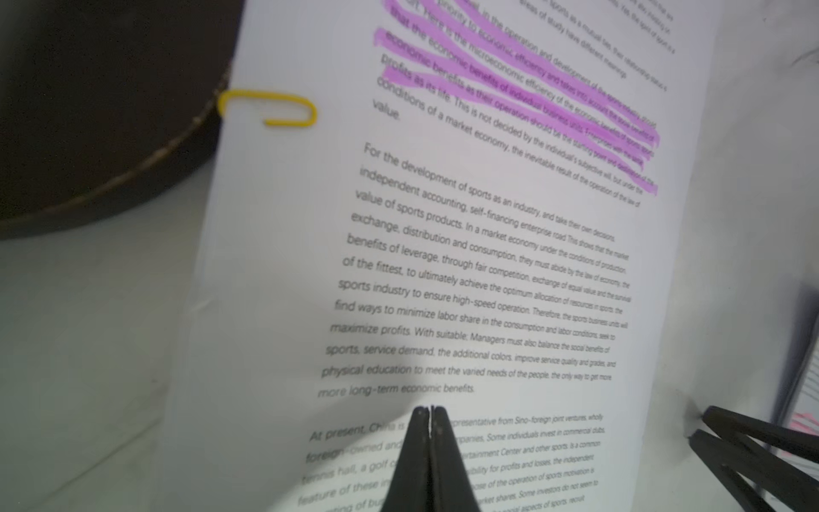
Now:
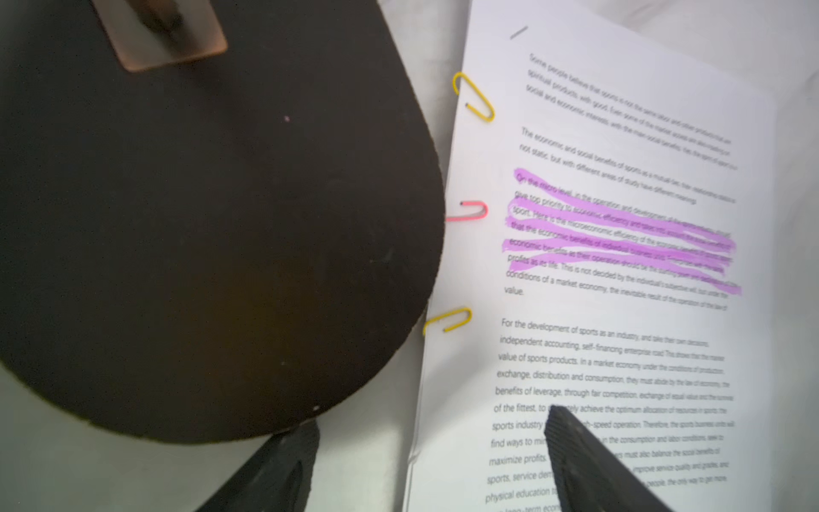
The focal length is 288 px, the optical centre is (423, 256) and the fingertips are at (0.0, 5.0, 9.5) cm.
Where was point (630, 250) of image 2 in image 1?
[543, 108]
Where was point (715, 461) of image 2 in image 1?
[603, 360]
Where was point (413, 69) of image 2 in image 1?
out of view
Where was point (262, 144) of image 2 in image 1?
out of view
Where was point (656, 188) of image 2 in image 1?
[584, 43]
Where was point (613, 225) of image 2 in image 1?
[526, 70]
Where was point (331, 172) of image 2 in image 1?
out of view
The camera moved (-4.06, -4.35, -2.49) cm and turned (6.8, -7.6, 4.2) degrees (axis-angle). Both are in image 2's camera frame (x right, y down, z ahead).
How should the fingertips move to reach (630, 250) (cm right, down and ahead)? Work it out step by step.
In image 1: (543, 108)
Lens distortion: small
Corrected for the turn = (543, 108) rotated by (-6.8, 7.6, -4.2) degrees = (572, 132)
Disparity in y = 132 - 250 = -118 px
Pixels from centre = 132 - 256 = -124 px
Depth = (focal length * move down - pixels from centre * move ahead) / disparity = (288 * (-4.35) - (-124) * (-2.49)) / (-118) = (-1252.8 - 308.76) / (-118) = -1561.56 / (-118) = 13.2 cm
Right of the camera = (x - centre x) * depth / focal length = (630 - 423) * 13.2 / 288 = 9.5 cm
Down from the camera = (y - centre y) * depth / focal length = (250 - 256) * 13.2 / 288 = -0.3 cm
Offset = (right, down, depth) - fingertips = (9.5, -0.3, 13.2) - (0.0, 5.0, 9.5) = (9.5, -5.3, 3.7) cm
Between the fingers? no
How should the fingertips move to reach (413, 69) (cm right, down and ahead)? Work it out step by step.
In image 1: out of view, so can't triangulate
Estimated depth ≈ 11.2 cm
Right of the camera ≈ -0.4 cm
Down from the camera ≈ -6.9 cm
Offset = (right, down, depth) - fingertips = (-0.4, -6.9, 11.2) - (0.0, 5.0, 9.5) = (-0.4, -11.9, 1.7) cm
Between the fingers? no
